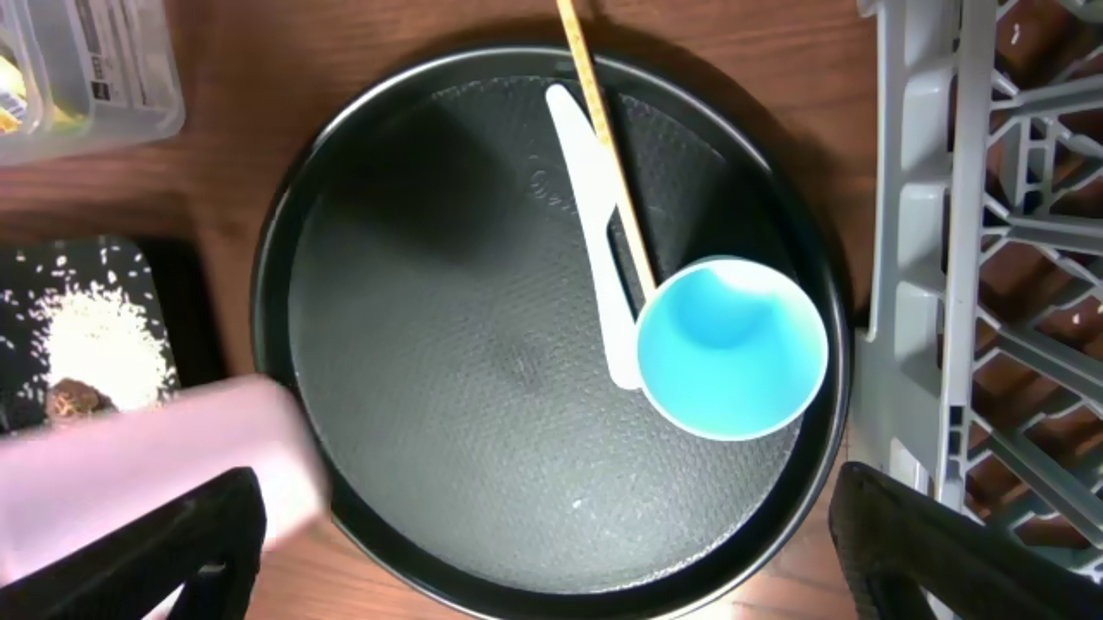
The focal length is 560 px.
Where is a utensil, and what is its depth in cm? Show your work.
Pixel: (588, 162)
Edge pixels: (569, 94), (636, 388)
Apparent size = √((636 - 569)² + (388 - 94)²) = 302 px
Real size ≈ 16.7 cm
Depth = focal length × real size / apparent size = 560 × 16.7 / 302 = 31.0 cm
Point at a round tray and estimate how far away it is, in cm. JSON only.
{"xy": [529, 496], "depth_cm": 36.4}
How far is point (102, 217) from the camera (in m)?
0.406
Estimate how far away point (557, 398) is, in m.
0.344
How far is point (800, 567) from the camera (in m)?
0.333
